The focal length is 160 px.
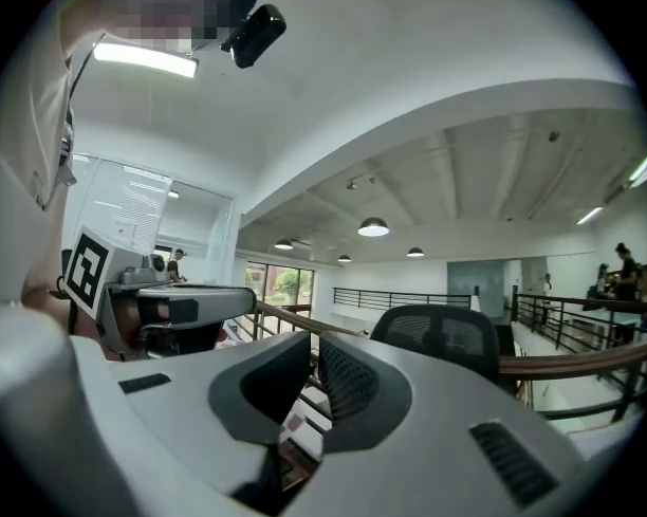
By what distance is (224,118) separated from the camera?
5.660ft

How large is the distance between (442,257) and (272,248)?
247.49 inches

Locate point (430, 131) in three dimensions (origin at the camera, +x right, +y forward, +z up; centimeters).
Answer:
(65.4, 71.3, 75.5)

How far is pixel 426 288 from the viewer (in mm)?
5581

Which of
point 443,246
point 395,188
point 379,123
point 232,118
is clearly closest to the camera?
point 379,123

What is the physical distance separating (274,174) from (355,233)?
16.959ft

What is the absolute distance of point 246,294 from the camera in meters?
0.143

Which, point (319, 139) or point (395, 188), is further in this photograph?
point (395, 188)

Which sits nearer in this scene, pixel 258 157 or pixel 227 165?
pixel 227 165

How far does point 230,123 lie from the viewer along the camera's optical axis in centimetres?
182.8

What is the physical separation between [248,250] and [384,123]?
5.238 metres

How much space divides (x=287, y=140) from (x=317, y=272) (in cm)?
645.5

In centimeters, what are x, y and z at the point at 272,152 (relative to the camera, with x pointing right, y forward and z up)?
(-71.1, 195.3, 149.5)

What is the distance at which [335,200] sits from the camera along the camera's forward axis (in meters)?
4.249

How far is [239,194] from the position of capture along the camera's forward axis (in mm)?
2141

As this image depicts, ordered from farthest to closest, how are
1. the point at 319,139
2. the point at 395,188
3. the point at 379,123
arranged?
the point at 395,188 → the point at 319,139 → the point at 379,123

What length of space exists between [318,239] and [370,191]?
2424mm

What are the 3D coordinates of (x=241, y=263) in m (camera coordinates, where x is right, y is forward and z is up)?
(-2.903, 5.298, -0.195)

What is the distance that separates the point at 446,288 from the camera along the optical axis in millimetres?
5104

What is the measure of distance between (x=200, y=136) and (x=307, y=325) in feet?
9.376

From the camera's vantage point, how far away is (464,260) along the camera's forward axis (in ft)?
15.723

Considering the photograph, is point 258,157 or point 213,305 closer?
point 213,305

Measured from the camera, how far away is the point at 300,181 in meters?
1.382
